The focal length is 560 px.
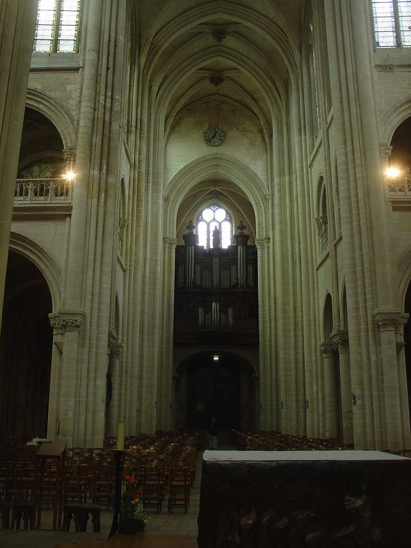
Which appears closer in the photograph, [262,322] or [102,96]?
[102,96]

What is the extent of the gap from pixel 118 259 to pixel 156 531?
14036 mm

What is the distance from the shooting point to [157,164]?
3059cm

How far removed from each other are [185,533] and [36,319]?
2090 centimetres

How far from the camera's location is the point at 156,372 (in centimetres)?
2838

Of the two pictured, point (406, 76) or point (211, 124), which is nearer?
point (406, 76)

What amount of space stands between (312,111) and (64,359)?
16.1 metres

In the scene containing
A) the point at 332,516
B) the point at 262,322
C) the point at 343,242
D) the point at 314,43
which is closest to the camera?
the point at 332,516

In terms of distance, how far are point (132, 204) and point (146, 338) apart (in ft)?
22.0

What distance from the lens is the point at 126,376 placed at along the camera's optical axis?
23984 mm

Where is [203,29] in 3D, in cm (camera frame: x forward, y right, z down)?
(2973, -9, -1305)

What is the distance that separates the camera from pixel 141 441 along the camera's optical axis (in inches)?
768

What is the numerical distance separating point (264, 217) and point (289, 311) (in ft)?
27.9

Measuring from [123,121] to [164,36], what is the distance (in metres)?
8.28

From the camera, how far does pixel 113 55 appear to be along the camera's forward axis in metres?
20.1

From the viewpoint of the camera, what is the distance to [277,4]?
26.5 m

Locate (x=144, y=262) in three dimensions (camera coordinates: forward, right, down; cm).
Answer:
(2755, -302, -58)

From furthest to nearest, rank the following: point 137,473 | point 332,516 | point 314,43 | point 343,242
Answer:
point 314,43, point 343,242, point 137,473, point 332,516

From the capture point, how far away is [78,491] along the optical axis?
34.5ft

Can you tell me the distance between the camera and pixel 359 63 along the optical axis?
1852 cm

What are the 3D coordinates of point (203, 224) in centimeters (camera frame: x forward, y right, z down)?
(4047, -12, -360)

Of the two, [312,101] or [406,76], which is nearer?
[406,76]

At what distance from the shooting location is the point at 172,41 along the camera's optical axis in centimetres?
2933
